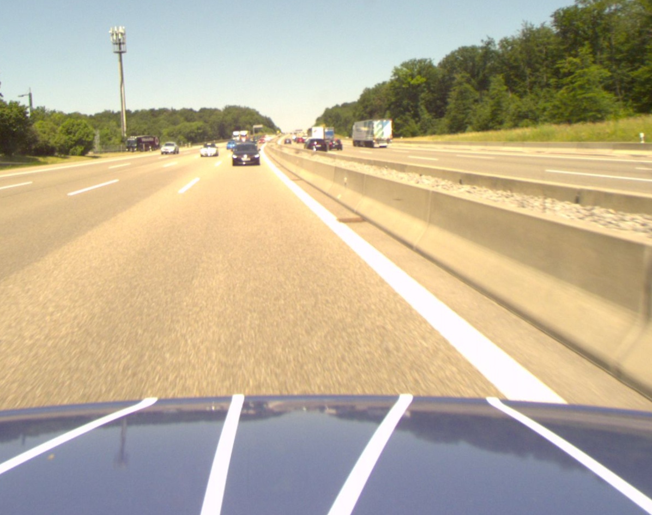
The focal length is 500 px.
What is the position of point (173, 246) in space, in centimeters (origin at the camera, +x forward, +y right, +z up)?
(790, -253, 17)

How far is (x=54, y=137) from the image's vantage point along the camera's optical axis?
53334 mm

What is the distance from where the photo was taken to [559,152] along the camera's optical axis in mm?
40679

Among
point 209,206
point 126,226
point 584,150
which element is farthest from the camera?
point 584,150

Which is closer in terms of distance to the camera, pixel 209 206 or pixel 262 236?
pixel 262 236

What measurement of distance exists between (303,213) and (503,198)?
420cm

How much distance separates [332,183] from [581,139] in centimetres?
3841

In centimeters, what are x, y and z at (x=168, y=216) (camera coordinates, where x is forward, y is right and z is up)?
(1092, -364, 90)

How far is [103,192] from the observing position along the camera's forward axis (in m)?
16.1

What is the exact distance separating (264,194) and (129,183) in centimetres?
735

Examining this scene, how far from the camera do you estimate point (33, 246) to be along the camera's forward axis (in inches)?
307

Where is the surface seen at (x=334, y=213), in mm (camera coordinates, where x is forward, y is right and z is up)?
(11193, 84, 998)

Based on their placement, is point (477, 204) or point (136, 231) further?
point (136, 231)

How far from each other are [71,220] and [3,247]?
268 centimetres

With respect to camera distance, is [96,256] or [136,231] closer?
[96,256]

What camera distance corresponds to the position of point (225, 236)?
871 cm

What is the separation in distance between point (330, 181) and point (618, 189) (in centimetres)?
828

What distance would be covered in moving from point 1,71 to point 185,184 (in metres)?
31.4

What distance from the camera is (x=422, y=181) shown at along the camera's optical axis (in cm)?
1245

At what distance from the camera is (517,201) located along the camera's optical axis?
8.54m

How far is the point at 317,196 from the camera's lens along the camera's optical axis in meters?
14.4

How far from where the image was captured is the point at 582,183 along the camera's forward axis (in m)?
17.6

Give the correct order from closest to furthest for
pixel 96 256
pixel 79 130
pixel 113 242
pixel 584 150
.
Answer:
pixel 96 256 < pixel 113 242 < pixel 584 150 < pixel 79 130
